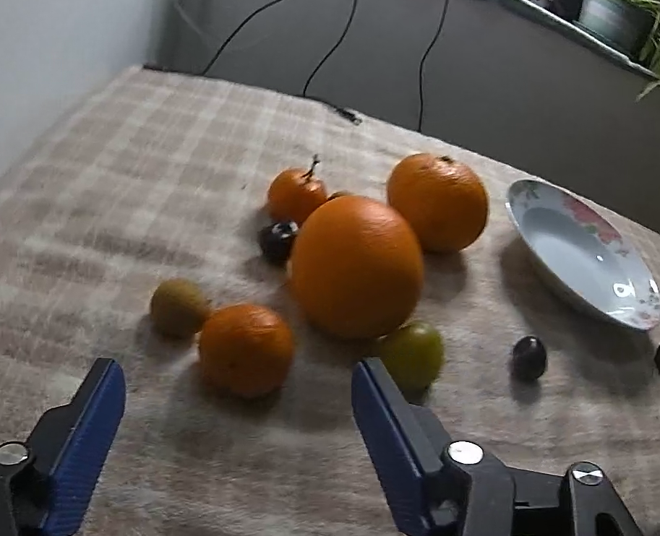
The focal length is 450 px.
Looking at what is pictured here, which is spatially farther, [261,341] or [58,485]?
[261,341]

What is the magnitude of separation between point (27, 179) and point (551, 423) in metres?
0.35

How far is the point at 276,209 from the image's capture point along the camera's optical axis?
0.27 metres

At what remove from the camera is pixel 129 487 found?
0.447ft

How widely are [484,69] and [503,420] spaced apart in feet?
2.06

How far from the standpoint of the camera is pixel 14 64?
223mm

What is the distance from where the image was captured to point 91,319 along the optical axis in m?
0.18

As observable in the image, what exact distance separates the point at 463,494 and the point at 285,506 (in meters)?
0.10

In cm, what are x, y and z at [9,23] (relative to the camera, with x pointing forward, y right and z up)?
(19.9, -19.9, 16.1)

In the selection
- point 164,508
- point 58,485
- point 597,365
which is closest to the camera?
point 58,485

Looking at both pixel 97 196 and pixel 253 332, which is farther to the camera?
pixel 97 196

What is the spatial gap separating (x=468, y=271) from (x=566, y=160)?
634 mm

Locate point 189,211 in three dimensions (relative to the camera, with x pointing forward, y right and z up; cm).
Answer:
(25.8, -8.4, 3.4)

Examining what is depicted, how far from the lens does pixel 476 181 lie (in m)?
0.29

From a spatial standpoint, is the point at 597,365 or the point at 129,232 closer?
the point at 129,232

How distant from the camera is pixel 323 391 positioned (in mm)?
196

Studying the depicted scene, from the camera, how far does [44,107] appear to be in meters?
0.28

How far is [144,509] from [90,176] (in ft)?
0.70

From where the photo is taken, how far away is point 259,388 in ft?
0.57

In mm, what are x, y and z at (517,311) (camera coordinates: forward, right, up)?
(289, 132, -30)

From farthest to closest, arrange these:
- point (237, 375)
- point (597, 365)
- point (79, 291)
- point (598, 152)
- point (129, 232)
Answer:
point (598, 152)
point (597, 365)
point (129, 232)
point (79, 291)
point (237, 375)

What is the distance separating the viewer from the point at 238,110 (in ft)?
1.25

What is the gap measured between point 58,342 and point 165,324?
1.96 inches
